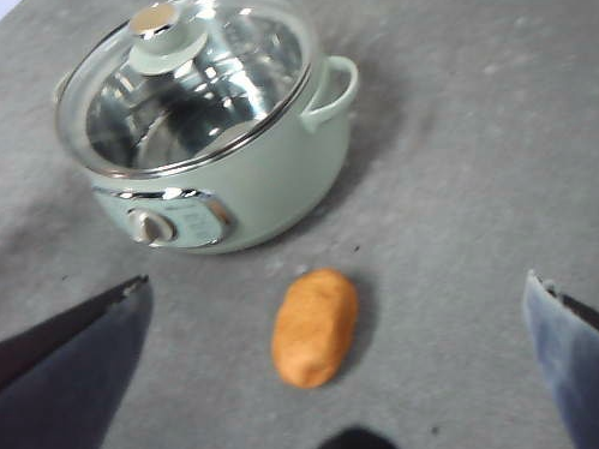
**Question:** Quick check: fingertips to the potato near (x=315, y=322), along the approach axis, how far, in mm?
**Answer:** 220 mm.

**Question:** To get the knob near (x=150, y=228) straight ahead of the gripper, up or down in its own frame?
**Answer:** Down.

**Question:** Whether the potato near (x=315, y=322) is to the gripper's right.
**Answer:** No.

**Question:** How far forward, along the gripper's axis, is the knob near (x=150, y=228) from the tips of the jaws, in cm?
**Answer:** 28.5 cm.

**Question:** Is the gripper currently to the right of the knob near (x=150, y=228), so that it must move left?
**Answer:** Yes.

